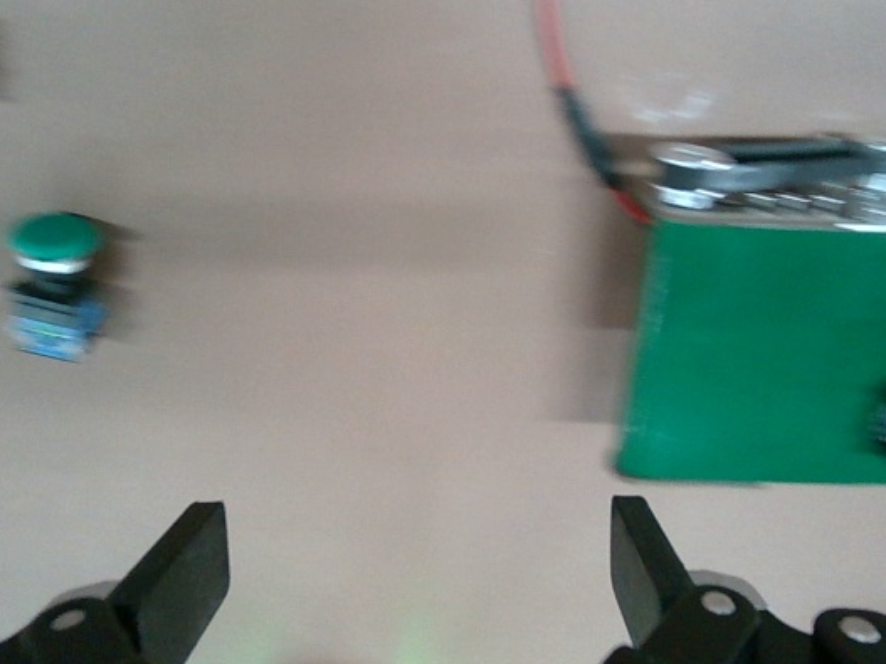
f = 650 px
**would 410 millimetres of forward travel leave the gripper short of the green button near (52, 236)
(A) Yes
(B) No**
(B)

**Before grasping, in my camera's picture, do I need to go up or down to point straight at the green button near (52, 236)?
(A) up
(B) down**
(A)

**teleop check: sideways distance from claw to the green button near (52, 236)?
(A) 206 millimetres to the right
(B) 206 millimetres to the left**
(B)

